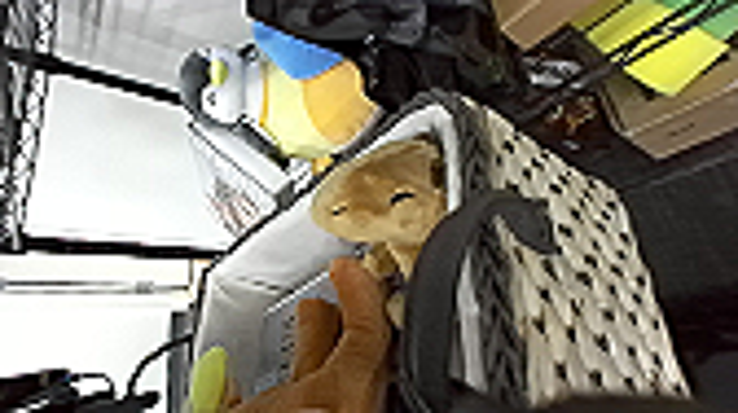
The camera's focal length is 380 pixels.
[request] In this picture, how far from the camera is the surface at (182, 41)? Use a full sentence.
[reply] The surface at (182, 41) is at a depth of 65.0 cm.
